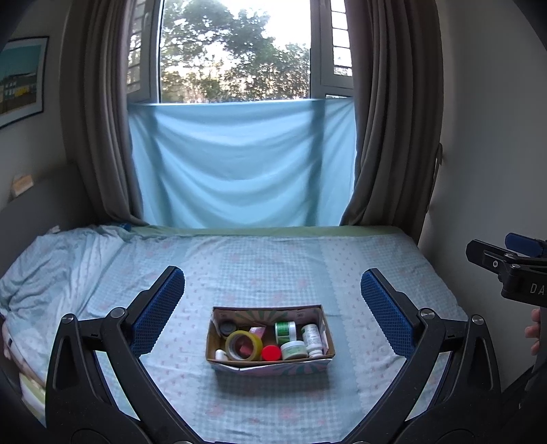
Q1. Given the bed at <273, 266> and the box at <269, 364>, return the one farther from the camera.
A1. The bed, it's more distant.

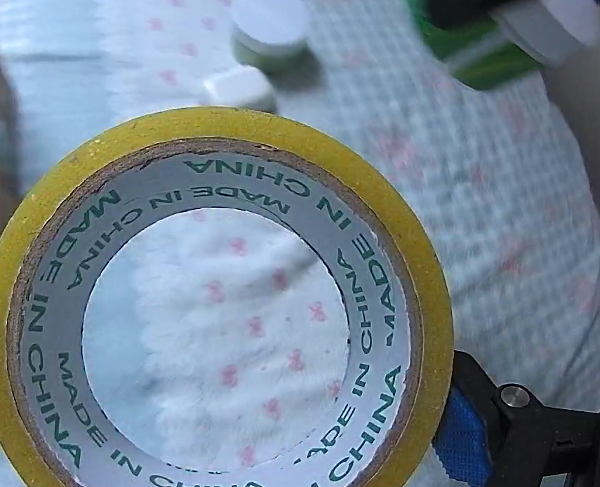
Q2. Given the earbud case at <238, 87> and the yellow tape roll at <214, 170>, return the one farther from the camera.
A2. The earbud case, it's more distant.

